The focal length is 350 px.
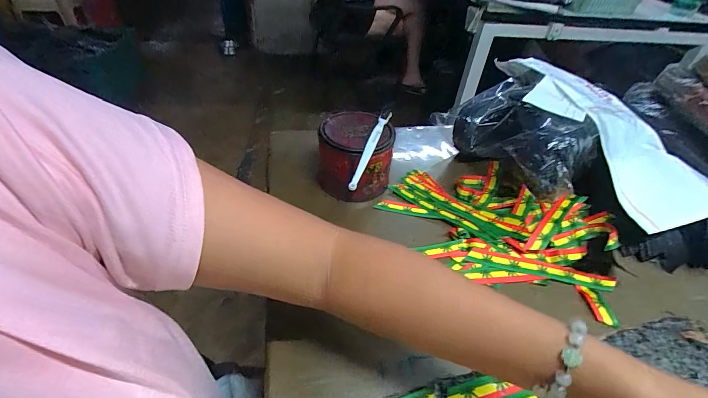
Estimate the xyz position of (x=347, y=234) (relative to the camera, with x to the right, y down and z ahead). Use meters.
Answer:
(-0.005, 0.029, 0.283)

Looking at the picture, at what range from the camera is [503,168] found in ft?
1.644

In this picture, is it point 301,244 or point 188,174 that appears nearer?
point 188,174

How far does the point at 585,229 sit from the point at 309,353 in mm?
383

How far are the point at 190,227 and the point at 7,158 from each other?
8.1 centimetres

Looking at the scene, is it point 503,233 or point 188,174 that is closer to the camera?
point 188,174

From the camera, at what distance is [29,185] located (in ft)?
0.471

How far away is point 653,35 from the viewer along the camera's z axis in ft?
4.171

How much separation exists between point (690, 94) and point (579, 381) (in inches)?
23.49

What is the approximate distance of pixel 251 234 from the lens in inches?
9.42

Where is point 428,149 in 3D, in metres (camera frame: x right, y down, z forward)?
(0.131, -0.087, 0.609)

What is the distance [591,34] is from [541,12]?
248 millimetres

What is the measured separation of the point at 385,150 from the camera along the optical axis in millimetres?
451

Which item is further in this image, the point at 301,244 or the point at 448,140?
the point at 448,140

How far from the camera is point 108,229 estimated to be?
17.3 cm

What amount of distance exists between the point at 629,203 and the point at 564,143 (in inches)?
4.68

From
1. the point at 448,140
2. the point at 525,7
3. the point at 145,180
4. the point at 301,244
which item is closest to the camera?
the point at 145,180

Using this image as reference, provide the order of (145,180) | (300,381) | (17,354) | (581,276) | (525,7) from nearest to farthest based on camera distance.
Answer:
(17,354) → (145,180) → (300,381) → (581,276) → (525,7)

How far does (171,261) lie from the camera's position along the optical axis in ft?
0.651

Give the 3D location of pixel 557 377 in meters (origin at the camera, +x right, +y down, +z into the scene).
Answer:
(0.118, 0.104, 0.202)

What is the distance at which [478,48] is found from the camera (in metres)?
1.295

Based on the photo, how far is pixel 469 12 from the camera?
49.90 inches

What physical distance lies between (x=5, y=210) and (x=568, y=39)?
156.5 centimetres
